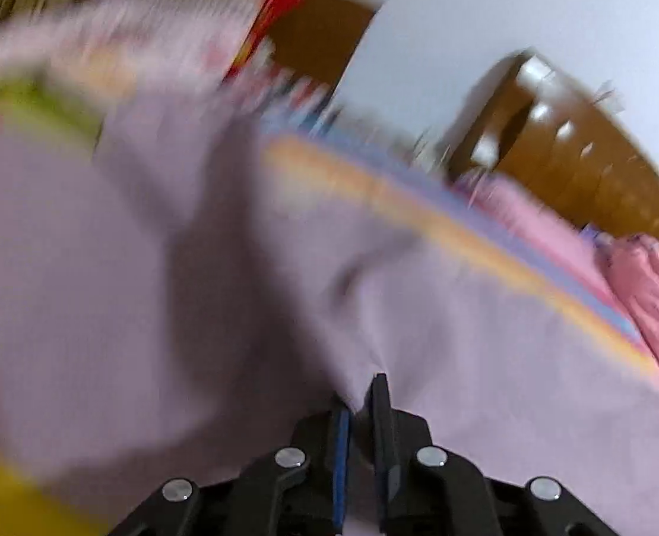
Q1. Tell me if the lilac pants at (x=67, y=274) is farther away than pixel (x=586, y=157). Return a boolean.
A1. false

Q2. Tell me if pixel (x=549, y=46) is farther away than pixel (x=219, y=335). Return a boolean.
A2. true

Q3. Tell me if pixel (x=625, y=174) is farther away than pixel (x=161, y=242). Return a boolean.
A3. true

Q4. Tell me if pixel (x=438, y=456) is farther away than pixel (x=139, y=289). Return a boolean.
A4. false

Q5. distance from pixel (x=139, y=289) to the lilac pants at (x=67, y=274)?
A5. I get 1.7 inches.

Q6. How far is pixel (x=438, y=456) to pixel (x=549, y=46)?
A6. About 72.5 inches apart.

